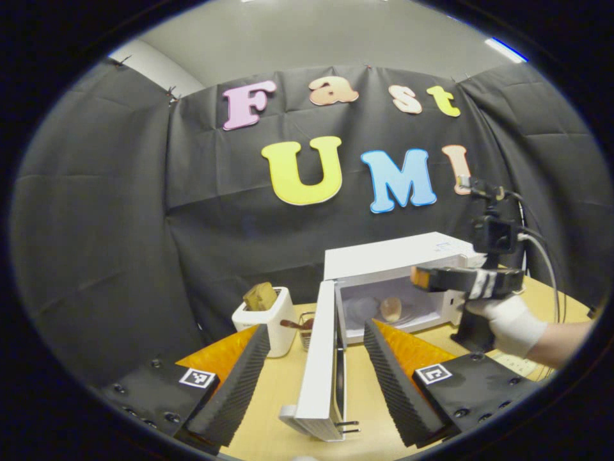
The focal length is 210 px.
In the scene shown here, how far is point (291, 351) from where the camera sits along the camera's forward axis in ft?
1.73

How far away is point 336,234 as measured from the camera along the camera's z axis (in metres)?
0.88

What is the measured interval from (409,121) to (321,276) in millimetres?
1025

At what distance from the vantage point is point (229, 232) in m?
0.84

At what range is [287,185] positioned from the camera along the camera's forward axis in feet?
2.80

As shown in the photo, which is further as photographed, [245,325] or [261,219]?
[261,219]

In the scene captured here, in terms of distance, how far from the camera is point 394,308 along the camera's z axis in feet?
1.77

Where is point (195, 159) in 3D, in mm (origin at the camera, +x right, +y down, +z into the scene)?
(-537, -391, 825)

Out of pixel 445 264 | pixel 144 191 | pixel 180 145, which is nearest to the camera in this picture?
pixel 445 264

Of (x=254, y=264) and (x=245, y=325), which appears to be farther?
(x=254, y=264)

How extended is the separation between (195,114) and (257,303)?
44.08 inches

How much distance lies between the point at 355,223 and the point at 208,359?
2.817ft

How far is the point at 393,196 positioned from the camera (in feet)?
2.90

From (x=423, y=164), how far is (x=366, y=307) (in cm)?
81.4

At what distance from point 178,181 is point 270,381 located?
969 millimetres

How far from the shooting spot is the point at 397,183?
2.869 ft

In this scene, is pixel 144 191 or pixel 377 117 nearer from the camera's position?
pixel 144 191

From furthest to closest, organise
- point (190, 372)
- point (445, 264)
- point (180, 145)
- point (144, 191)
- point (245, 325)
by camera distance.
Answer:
point (180, 145)
point (144, 191)
point (245, 325)
point (445, 264)
point (190, 372)

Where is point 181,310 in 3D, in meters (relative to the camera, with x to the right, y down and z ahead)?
(-0.564, 0.398, 0.722)

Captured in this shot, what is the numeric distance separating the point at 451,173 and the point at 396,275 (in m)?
0.85

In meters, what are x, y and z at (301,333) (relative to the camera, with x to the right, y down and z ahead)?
(-0.017, 0.336, 0.519)

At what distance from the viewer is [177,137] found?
80.5 centimetres

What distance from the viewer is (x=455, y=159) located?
2.787ft
